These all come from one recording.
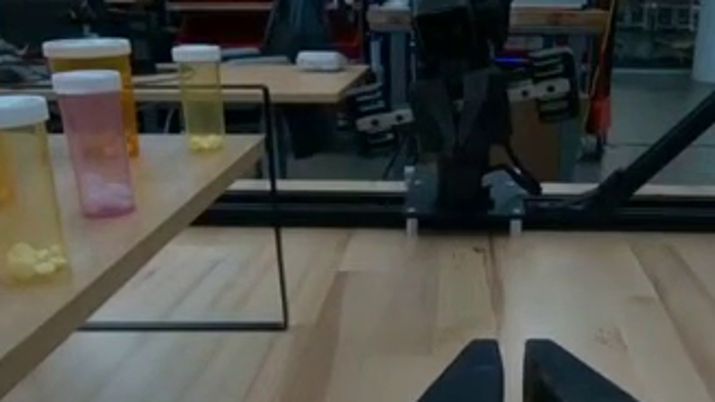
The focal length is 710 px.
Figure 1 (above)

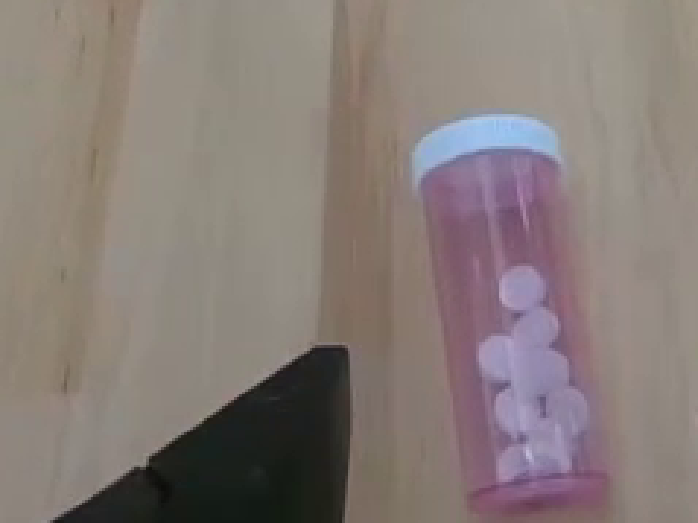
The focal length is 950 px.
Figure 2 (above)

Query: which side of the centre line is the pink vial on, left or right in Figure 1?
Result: Left.
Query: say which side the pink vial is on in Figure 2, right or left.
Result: Right.
